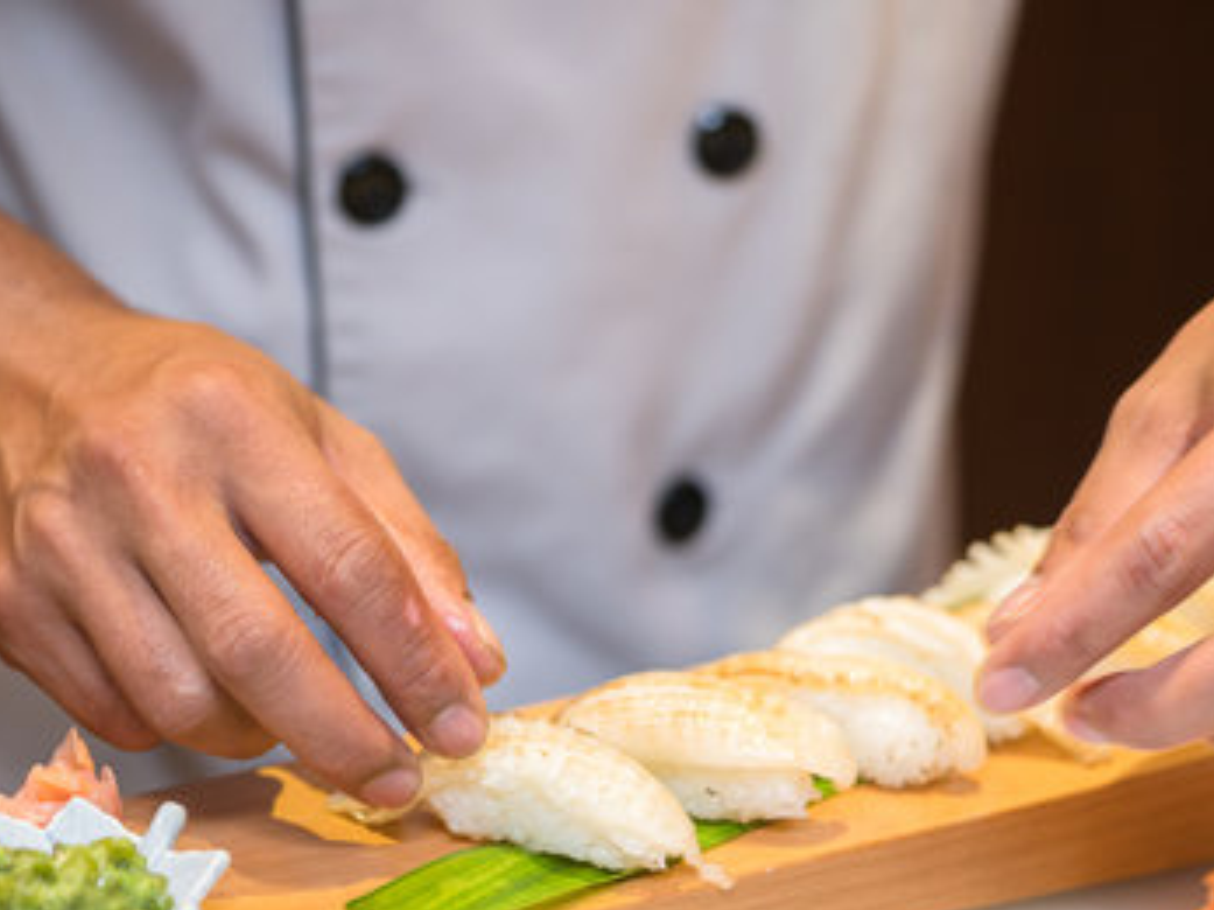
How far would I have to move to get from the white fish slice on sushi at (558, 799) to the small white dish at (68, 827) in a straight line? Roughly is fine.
107 mm
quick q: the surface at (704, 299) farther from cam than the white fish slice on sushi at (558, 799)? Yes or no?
yes
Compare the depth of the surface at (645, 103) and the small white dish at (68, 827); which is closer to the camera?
the small white dish at (68, 827)
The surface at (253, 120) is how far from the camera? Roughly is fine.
855 mm
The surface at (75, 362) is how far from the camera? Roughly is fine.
762 mm
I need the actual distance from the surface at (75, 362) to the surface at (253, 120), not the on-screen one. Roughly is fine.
119 mm
